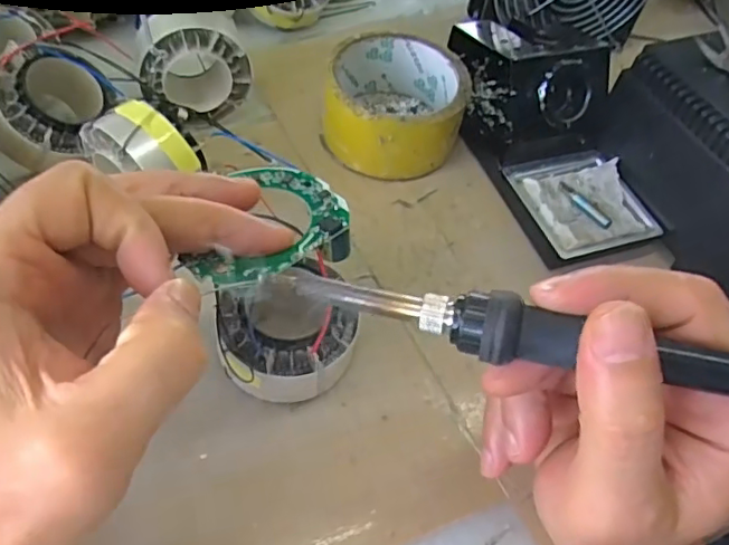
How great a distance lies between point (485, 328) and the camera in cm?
19.1

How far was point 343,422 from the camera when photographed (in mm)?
299

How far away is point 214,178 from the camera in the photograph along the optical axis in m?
0.237

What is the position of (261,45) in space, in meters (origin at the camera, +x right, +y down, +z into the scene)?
(-0.074, -0.162, 0.458)

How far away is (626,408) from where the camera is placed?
6.70 inches

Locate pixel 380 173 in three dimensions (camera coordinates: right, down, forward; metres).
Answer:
(0.010, -0.060, 0.387)

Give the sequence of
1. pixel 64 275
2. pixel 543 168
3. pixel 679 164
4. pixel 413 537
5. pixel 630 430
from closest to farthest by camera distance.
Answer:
pixel 630 430 → pixel 64 275 → pixel 413 537 → pixel 679 164 → pixel 543 168

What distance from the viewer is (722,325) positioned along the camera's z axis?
18.7 cm

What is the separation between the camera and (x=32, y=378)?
0.164 m

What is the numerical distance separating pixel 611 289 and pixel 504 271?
0.545 ft

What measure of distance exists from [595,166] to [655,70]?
0.063 meters

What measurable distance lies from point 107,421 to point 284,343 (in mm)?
129

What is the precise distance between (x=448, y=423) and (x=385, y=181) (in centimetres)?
15.7

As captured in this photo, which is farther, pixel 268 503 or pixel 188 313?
pixel 268 503

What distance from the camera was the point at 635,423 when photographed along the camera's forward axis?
0.169 metres

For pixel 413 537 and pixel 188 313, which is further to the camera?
pixel 413 537

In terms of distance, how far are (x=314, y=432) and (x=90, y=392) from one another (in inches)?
6.00

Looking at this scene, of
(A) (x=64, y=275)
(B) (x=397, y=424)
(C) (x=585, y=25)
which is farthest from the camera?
(C) (x=585, y=25)

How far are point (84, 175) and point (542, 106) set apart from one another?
254mm

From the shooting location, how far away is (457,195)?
1.275 feet

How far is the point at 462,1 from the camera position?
0.509 meters

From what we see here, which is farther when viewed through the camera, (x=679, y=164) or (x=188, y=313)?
(x=679, y=164)

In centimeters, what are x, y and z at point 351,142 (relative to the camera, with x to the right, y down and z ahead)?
(-0.8, -7.7, 37.7)
